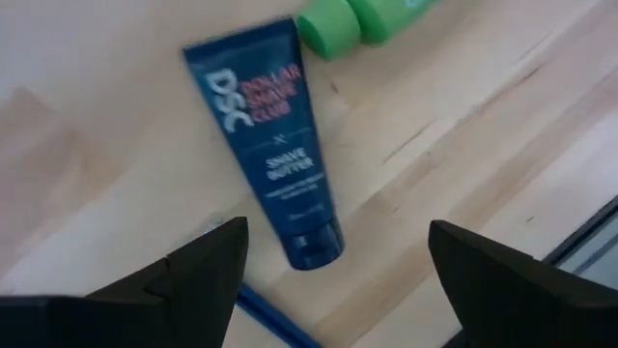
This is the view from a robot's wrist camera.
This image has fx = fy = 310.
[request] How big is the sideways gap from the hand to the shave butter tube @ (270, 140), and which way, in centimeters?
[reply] left 2.6 centimeters
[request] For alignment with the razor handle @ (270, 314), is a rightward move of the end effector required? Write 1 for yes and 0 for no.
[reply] 0
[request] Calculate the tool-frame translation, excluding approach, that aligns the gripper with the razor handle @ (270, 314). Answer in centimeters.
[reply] left 3.2 centimeters, down 7.0 centimeters
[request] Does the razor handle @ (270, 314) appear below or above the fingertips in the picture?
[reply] below
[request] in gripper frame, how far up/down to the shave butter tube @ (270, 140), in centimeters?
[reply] up 2.7 centimeters
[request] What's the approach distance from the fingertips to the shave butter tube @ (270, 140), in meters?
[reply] 0.024 meters
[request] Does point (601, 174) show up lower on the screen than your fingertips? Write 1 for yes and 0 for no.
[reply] 0
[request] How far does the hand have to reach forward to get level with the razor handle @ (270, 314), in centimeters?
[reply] 3.5 centimeters
